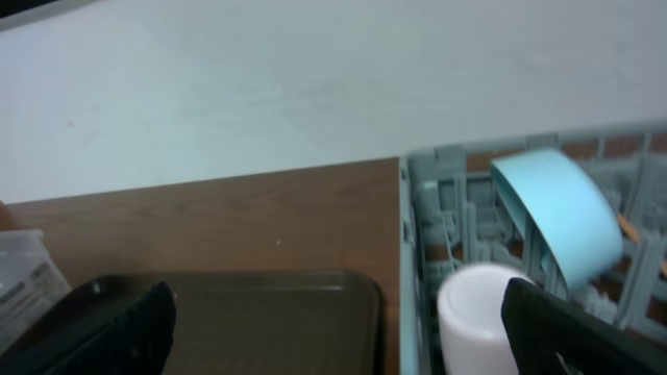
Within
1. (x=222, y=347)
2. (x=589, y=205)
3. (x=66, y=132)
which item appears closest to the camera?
(x=589, y=205)

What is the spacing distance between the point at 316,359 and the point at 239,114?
0.458m

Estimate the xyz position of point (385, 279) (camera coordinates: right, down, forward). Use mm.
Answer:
(59, 101, 365)

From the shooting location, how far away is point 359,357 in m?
0.293

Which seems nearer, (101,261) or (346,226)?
(346,226)

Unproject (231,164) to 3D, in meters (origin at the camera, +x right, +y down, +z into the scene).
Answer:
(-0.197, -0.044, 0.678)

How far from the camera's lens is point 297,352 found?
310 millimetres

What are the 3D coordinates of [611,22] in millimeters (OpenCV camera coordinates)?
(380, -221, 454)

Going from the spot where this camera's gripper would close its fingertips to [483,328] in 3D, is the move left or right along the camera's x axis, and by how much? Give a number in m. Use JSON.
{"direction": "right", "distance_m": 0.082}

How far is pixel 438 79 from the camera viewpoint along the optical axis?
52.9 centimetres

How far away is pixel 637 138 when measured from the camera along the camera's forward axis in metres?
0.337

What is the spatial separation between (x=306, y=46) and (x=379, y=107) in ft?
0.508

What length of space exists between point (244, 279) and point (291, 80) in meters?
0.339

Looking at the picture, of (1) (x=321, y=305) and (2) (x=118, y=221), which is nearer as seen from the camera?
(1) (x=321, y=305)

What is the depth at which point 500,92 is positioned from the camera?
0.522 m

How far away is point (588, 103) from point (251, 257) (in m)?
0.544

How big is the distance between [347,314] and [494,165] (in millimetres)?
194

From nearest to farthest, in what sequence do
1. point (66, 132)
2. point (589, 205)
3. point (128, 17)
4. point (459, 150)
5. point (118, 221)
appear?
point (589, 205) < point (459, 150) < point (128, 17) < point (118, 221) < point (66, 132)

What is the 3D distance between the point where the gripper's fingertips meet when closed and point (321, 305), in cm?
27.1

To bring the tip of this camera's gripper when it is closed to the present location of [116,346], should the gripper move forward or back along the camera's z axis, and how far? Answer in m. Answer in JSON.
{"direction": "back", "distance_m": 0.023}

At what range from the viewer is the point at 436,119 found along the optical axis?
0.560 metres

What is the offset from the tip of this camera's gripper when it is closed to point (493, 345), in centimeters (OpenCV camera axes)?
(8.5, 4.9, 8.0)

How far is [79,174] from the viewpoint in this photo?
76.8 centimetres

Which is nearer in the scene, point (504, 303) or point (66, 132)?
point (504, 303)

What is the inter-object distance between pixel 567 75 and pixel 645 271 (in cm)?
36.8

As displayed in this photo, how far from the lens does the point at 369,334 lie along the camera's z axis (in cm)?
30.5

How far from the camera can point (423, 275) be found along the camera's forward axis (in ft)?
1.075
